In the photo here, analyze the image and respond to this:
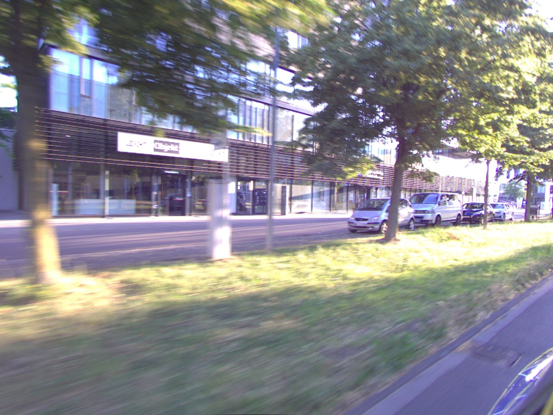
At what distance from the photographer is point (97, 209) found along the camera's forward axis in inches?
733

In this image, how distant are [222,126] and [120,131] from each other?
13869 mm

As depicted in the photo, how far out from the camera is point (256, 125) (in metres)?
5.64

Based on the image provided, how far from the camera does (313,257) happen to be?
27.1 ft

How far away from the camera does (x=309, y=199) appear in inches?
1150

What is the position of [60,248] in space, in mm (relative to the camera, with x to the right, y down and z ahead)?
(-5864, 1064, 8952)

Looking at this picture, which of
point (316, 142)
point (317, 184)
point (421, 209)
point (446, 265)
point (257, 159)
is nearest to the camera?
point (446, 265)

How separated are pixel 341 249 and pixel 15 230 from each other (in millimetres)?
11664

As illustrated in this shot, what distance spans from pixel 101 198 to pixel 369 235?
44.8 ft

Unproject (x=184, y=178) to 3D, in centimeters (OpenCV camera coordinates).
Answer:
(-575, -175, 2107)

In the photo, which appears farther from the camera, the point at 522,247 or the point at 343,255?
the point at 522,247

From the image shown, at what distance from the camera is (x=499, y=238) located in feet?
40.4

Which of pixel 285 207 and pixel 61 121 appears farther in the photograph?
pixel 285 207

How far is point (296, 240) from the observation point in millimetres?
11888

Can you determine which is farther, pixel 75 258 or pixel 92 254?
pixel 92 254

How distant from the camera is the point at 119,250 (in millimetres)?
9043

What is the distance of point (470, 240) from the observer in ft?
40.8

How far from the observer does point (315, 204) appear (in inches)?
1181

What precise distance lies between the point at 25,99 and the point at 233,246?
21.5 ft

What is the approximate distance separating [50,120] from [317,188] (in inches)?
808

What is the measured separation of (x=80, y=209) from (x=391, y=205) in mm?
15765

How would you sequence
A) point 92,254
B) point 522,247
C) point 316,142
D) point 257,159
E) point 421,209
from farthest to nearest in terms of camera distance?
point 257,159, point 421,209, point 522,247, point 316,142, point 92,254

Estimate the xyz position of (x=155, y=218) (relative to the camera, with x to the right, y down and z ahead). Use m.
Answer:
(-6.58, 0.56, 18.32)
